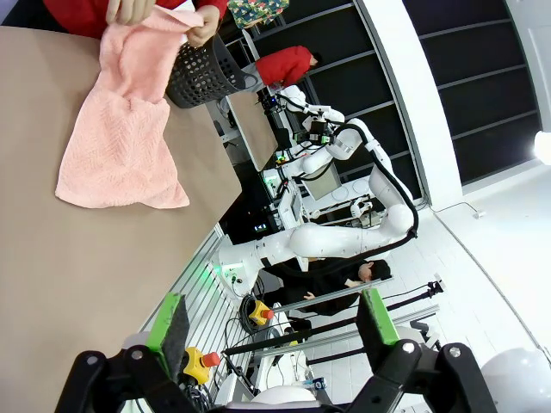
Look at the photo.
Q1. Estimate the distance between the camera and the spot at pixel (x=34, y=292).
A1. 1.0 ft.

Q2. How much further away from here is the spot at pixel (x=516, y=109) than the spot at pixel (x=281, y=181)?
A2. 5.6 ft.

Q3. Distance of the spot at pixel (x=440, y=76) from the lens?
A3. 13.1 ft.

Q4. How far is the spot at pixel (x=250, y=265) from me, looking through this camera?
A4. 3.7 ft.

Q5. Looking at this photo, what's the depth of the spot at pixel (x=448, y=208)?
A5. 15.4 ft.

Q6. From the camera, how far is the spot at pixel (x=193, y=285)?
A6. 3.1 ft.

